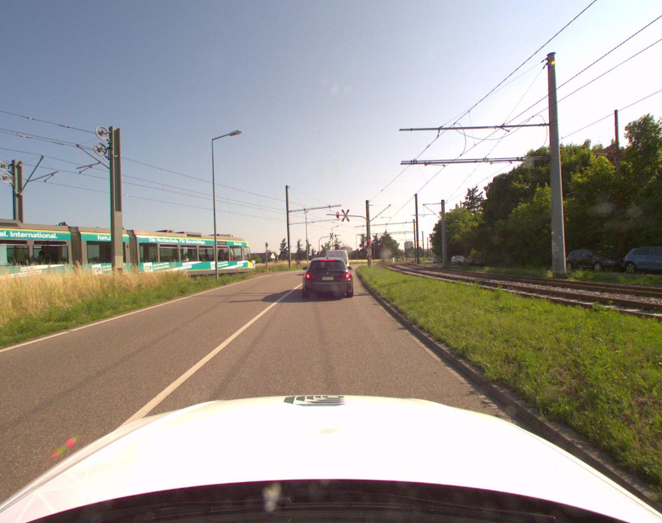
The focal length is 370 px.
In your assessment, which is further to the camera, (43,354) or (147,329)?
(147,329)

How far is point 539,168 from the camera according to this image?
135ft

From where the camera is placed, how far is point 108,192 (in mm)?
15713

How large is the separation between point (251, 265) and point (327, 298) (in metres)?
21.1

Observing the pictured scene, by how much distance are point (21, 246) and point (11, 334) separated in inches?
516

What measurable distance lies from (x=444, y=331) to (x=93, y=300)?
34.4 feet

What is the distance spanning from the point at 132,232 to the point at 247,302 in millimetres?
14343

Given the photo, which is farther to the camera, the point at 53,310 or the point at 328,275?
the point at 328,275

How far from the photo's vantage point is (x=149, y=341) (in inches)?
260

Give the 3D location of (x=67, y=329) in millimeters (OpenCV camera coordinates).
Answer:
(-5820, 1478, 7769)

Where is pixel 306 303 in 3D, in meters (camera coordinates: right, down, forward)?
(-0.84, 1.33, 11.75)

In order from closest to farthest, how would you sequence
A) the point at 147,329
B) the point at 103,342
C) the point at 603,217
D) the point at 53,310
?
1. the point at 103,342
2. the point at 147,329
3. the point at 53,310
4. the point at 603,217

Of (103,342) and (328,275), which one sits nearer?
(103,342)

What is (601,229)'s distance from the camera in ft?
87.6

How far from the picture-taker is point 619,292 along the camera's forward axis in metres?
11.5

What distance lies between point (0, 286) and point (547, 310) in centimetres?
1278

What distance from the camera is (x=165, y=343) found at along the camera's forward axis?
255 inches

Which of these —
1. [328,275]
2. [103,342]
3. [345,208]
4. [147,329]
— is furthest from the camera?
[345,208]

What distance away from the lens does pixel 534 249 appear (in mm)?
34522

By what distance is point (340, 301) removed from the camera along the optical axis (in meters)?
12.2

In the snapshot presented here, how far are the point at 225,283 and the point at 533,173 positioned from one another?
120 feet

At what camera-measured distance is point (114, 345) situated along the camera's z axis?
20.7 feet

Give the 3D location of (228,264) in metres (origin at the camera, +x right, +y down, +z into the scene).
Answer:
(-8.55, 0.23, 30.10)
